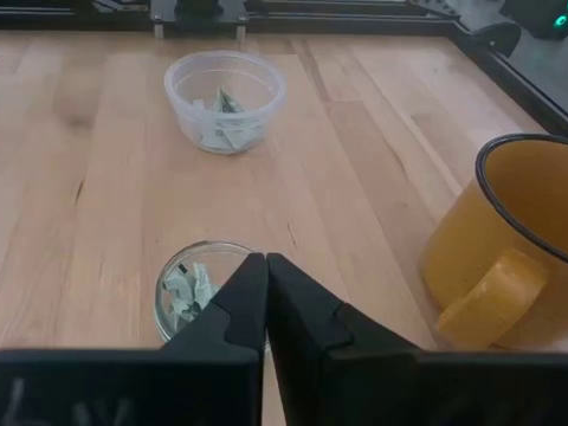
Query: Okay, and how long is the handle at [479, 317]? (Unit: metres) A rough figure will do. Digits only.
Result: 0.06
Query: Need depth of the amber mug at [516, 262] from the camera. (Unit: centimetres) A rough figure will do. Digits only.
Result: 19
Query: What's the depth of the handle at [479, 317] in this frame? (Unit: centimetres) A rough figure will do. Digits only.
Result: 19
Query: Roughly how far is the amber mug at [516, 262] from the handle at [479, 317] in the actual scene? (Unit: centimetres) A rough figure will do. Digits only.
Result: 3
